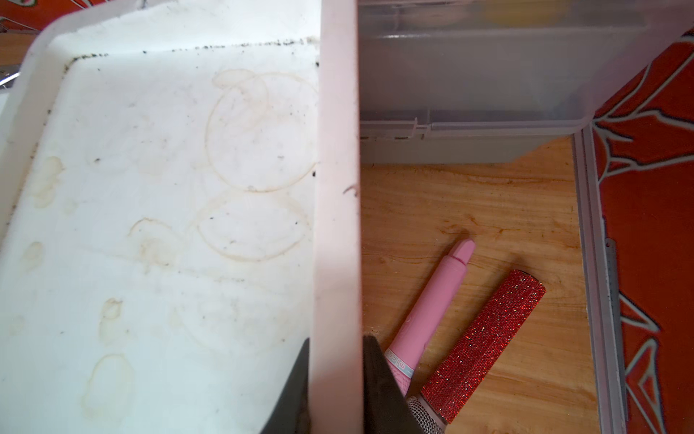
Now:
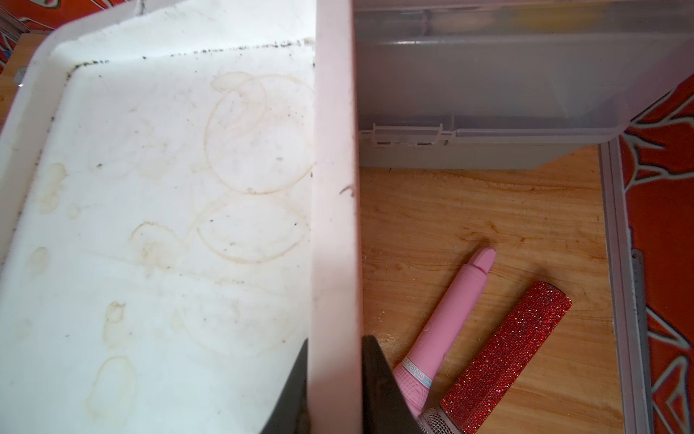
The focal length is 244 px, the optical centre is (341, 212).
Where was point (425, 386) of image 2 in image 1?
[407, 376]
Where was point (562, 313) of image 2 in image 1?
[538, 300]
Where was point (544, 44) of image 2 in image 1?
[508, 37]
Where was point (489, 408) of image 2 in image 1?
[467, 395]
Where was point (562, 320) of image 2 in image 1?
[538, 308]
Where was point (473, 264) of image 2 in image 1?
[453, 255]
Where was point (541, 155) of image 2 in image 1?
[516, 148]
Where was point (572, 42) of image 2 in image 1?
[534, 35]
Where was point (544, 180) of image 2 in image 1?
[521, 173]
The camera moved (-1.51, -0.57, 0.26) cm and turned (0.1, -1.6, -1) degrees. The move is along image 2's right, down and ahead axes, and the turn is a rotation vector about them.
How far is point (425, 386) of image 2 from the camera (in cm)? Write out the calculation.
Same point in image 1: (407, 376)
Lens distortion: small, but non-square pixels can throw off triangulation
Estimated depth: about 27.0 cm
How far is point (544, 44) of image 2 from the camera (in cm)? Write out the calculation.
Same point in image 1: (508, 37)
Lens distortion: small, but non-square pixels can throw off triangulation
Estimated depth: about 17.3 cm
